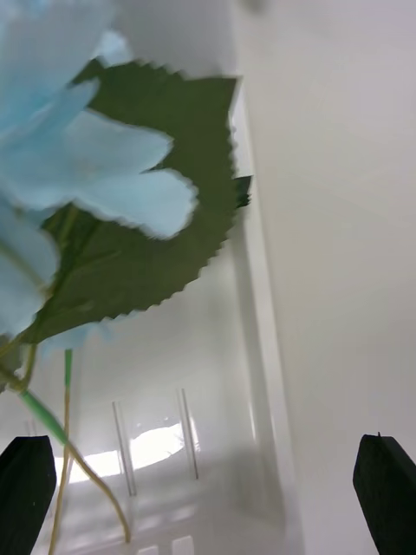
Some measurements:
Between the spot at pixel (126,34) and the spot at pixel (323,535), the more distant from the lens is the spot at pixel (323,535).
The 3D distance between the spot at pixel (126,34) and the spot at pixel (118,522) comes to 362 mm.
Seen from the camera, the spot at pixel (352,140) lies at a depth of 278 mm.
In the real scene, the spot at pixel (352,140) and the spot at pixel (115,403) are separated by 280 mm, point to point.
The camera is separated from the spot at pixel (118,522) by 251 mm.
